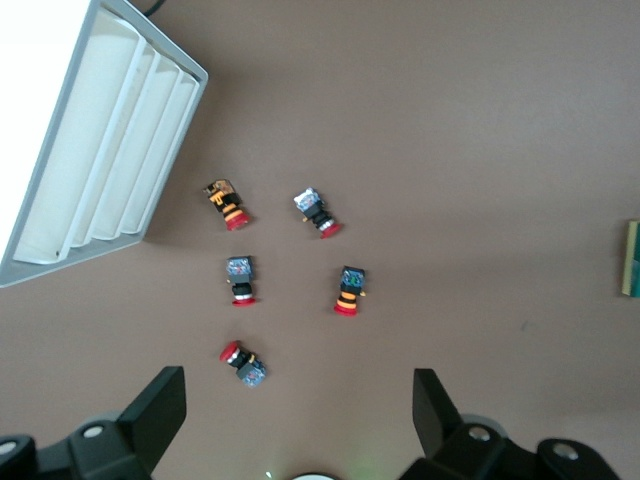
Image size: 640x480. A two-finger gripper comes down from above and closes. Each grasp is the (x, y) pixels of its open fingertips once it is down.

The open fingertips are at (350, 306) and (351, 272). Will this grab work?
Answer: No

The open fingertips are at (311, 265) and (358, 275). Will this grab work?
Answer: No

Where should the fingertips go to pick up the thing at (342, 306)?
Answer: [[333, 285], [368, 293]]

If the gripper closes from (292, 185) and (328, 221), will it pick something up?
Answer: No

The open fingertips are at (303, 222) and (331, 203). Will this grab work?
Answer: Yes

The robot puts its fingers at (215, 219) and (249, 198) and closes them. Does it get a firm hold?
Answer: Yes

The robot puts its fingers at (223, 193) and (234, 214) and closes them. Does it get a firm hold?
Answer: No

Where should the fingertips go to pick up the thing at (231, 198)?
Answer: [[215, 212], [243, 195]]

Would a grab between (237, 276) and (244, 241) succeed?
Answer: No

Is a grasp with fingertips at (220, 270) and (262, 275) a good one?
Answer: Yes

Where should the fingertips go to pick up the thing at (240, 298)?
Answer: [[226, 280], [258, 278]]

